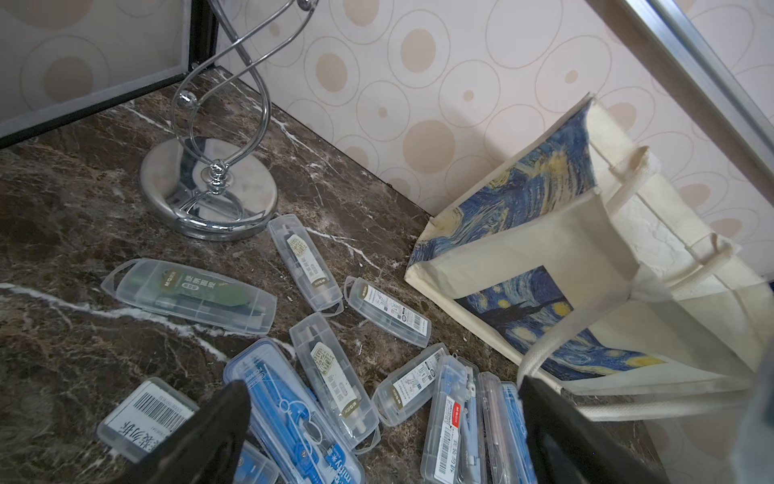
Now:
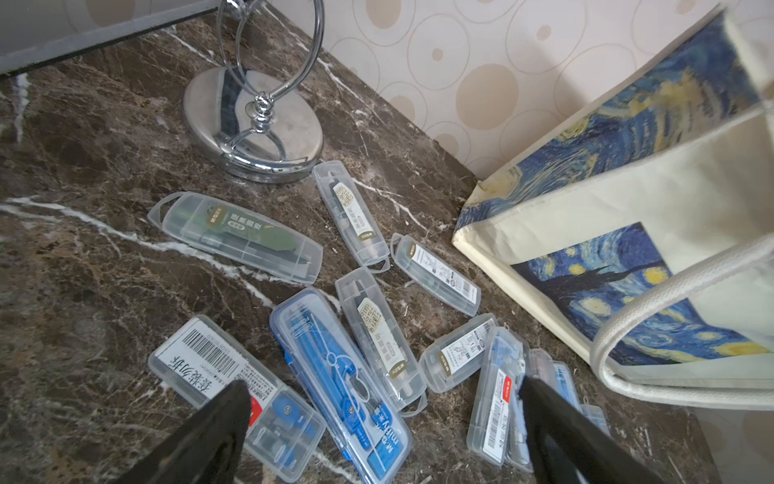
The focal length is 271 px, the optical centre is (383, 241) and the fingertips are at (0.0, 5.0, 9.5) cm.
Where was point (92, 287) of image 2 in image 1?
[40, 362]
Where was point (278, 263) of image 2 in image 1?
[232, 318]
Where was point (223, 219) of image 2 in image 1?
[177, 281]
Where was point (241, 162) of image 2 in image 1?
[196, 225]
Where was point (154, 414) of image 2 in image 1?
[103, 481]
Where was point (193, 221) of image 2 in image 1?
[147, 286]
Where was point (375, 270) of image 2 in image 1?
[329, 314]
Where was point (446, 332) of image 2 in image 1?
[400, 366]
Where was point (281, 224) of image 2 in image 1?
[236, 280]
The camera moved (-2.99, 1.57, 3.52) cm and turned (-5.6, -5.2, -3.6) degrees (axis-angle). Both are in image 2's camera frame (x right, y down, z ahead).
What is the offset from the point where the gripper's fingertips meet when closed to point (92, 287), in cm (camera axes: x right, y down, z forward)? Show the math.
Same point in image 1: (40, 362)
Lens distortion: small, but non-square pixels can throw off triangulation
Estimated depth ≈ 18.5 cm
Right of the camera ≈ -20.0 cm
Down from the camera ≈ 2.9 cm
Offset = (right, down, depth) − fingertips = (-20.0, 2.9, 18.5) − (0.0, 5.0, 9.5) = (-20.0, -2.1, 9.0) cm
Between the fingers? no
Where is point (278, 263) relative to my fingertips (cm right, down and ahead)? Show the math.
Same point in image 1: (232, 318)
Lens distortion: small
With the camera's turn undone = (232, 318) rotated by (5.6, 5.2, 3.6) degrees = (262, 279)
Disparity in x = 262 − 278 = -16 px
Pixels from centre = 262 − 383 = -121 px
Depth = (focal length × move right − pixels from centre × move ahead) ÷ disparity = (271 × (-2.99) − (-121) × 3.52) ÷ (-16) = (-810.29 − (-425.92)) ÷ (-16) = -384.37 ÷ (-16) = 24.0 cm
Right of the camera = (x − centre x) × depth ÷ focal length = (278 − 383) × 24.0 ÷ 271 = -9.3 cm
Down from the camera = (y − centre y) × depth ÷ focal length = (263 − 241) × 24.0 ÷ 271 = 1.9 cm
Offset = (right, down, depth) − fingertips = (-9.3, 1.9, 24.0) − (0.0, 5.0, 9.5) = (-9.3, -3.1, 14.5) cm
Between the fingers? no
